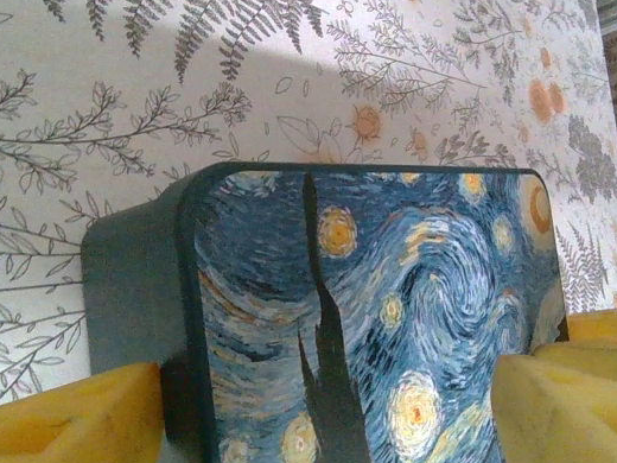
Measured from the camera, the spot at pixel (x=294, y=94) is 214 mm away.
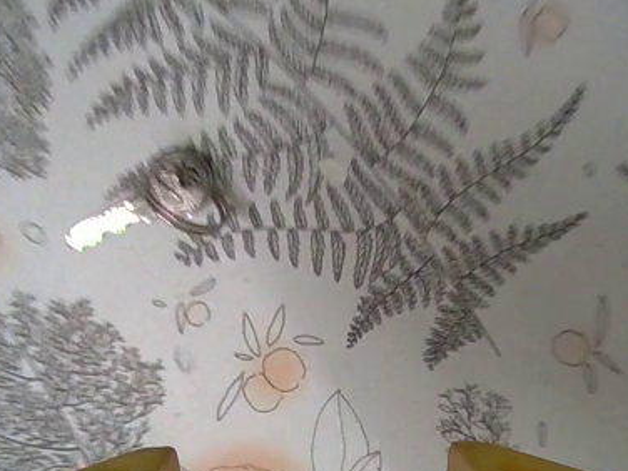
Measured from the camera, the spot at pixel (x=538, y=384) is 152 mm away.
